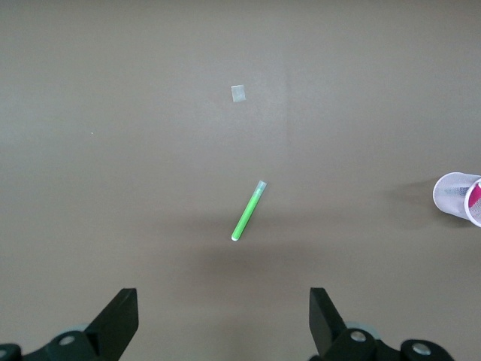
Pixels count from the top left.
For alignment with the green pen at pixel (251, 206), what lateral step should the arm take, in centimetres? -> right: 2.6 centimetres
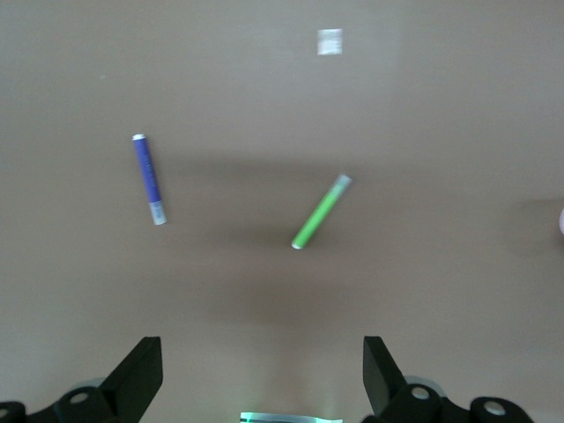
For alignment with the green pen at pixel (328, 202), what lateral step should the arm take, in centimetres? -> right: 7.3 centimetres
